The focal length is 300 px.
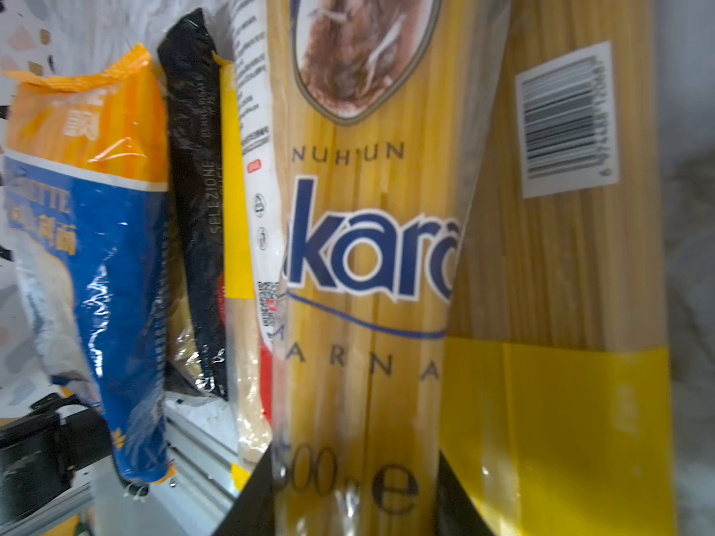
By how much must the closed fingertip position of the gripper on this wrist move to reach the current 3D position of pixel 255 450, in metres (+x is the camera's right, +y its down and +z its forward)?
(-0.061, 0.057, 0.093)

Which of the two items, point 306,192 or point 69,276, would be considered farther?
point 69,276

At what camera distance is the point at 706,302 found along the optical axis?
9.6cm

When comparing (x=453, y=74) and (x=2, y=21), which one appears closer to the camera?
(x=453, y=74)

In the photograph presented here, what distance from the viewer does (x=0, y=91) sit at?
0.510 meters

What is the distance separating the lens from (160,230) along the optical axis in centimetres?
17.6

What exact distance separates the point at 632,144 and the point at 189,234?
0.221 meters

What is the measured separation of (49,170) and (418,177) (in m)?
0.210

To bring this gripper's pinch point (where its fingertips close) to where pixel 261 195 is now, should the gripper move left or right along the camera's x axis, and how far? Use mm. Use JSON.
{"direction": "left", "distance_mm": 44}

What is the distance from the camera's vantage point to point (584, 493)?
9.9cm

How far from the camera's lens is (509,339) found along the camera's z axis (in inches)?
4.23

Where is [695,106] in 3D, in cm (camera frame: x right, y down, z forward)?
(10.4, -4.7, 9.4)

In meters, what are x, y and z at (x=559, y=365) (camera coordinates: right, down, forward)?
(0.066, 0.030, 0.099)

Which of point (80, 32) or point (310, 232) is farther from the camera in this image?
point (80, 32)

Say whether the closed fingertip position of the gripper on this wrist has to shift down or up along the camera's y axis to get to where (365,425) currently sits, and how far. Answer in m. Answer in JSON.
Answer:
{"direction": "up", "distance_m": 0.020}

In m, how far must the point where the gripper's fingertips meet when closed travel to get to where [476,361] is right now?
0.054

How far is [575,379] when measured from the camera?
3.82 inches

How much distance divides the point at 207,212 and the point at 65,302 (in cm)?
9.4

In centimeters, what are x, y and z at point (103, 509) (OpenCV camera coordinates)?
(-48.3, 43.1, 56.5)

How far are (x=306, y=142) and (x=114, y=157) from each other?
0.141m

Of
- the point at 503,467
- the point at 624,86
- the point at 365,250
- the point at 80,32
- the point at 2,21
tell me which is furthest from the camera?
the point at 2,21

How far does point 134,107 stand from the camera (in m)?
0.147

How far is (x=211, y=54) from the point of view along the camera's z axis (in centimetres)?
20.9

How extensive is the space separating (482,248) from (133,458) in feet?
0.817

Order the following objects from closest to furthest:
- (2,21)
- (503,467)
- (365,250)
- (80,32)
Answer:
(365,250), (503,467), (80,32), (2,21)

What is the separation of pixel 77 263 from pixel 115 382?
0.070 m

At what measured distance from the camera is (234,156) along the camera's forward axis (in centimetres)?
18.2
